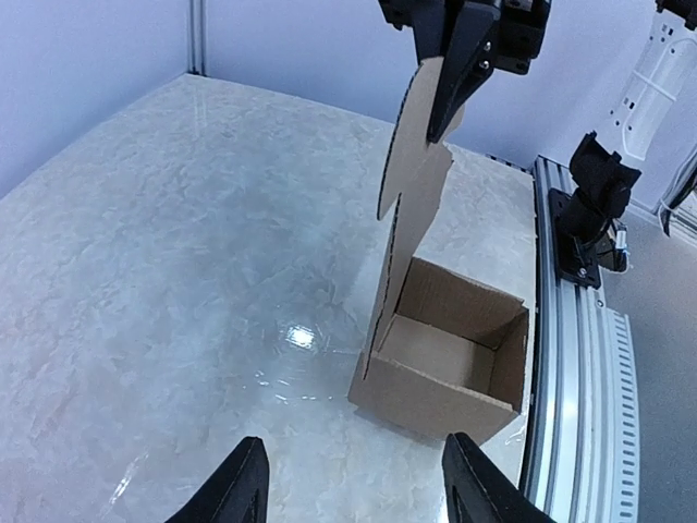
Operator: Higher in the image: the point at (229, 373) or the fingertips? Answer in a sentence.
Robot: The point at (229, 373) is higher in the image.
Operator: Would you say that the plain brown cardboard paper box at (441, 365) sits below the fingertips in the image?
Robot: No.
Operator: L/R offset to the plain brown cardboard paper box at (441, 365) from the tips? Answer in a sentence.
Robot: The lateral offset of the plain brown cardboard paper box from the gripper fingertips is 8.0 centimetres to the right.
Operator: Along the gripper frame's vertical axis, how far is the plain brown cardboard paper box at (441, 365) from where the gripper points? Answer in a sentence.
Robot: For the arm to point straight at the plain brown cardboard paper box at (441, 365), its up/down shift in the gripper's frame is 13.4 centimetres down.
